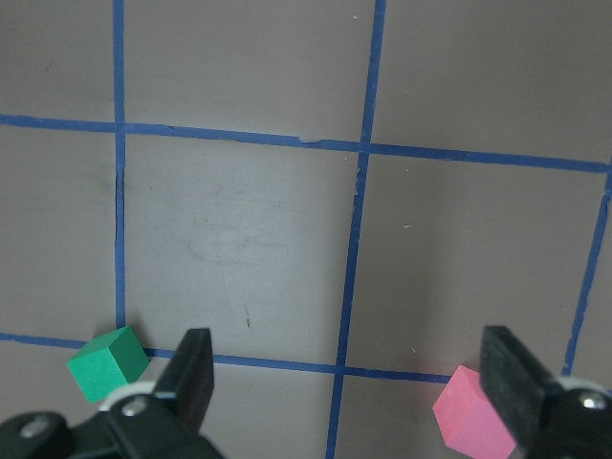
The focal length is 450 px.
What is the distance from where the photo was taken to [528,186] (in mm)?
426

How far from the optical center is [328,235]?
1.453ft

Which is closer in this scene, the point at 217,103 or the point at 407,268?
the point at 217,103

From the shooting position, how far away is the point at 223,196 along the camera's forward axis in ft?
1.438

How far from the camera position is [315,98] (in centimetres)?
41.6

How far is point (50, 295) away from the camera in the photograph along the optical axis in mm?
466

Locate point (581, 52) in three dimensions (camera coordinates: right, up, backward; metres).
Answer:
(0.241, 0.158, -0.399)

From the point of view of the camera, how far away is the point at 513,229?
0.436 metres

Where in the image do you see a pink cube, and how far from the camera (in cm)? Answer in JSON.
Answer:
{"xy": [473, 412], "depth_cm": 40.5}

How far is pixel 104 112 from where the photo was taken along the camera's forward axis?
42.5 cm

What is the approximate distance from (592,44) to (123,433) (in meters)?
0.469

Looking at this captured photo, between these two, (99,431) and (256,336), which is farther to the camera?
(256,336)

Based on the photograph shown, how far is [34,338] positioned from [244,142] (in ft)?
1.017

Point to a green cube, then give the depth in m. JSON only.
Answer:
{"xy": [106, 363], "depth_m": 0.423}

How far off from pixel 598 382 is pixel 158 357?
46.5 centimetres

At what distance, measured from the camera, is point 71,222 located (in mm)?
449

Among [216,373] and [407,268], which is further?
[216,373]

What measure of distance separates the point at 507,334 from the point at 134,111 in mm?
394

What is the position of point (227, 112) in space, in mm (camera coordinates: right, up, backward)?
(-81, 109, -421)
